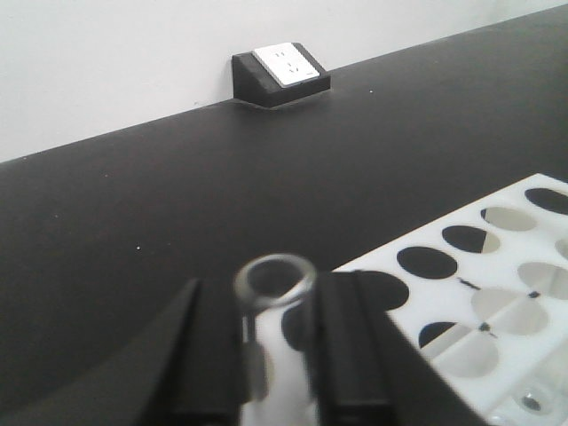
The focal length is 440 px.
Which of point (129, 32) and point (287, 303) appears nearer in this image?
point (287, 303)

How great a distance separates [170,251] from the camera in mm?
353

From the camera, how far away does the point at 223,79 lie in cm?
70.7

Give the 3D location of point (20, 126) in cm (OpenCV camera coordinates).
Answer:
(-30.4, -8.1, 52.4)

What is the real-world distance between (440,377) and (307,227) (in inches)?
11.92

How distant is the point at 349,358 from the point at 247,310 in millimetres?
26

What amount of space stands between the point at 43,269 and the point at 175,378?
31.1 cm

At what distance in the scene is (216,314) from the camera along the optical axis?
94mm

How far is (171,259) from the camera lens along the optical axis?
0.34 m

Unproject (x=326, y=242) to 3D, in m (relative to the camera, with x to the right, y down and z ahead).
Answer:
(0.041, 0.039, 0.356)

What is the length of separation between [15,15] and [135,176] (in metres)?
0.22

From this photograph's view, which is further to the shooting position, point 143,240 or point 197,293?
point 143,240

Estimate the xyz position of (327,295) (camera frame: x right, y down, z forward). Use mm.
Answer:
(11, 22, 96)

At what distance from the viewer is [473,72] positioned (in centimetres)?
81.6

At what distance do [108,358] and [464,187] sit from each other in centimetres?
34.4

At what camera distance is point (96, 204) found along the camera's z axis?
42.6 cm

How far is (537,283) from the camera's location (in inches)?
6.55

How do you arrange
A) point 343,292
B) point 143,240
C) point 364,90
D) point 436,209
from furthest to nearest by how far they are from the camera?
point 364,90, point 436,209, point 143,240, point 343,292

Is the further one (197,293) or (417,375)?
(197,293)

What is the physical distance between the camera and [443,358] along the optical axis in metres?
0.14

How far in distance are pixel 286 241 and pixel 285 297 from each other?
26.1 cm

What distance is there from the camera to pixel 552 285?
16.6 centimetres

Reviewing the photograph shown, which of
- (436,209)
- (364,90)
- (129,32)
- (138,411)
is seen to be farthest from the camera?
(364,90)
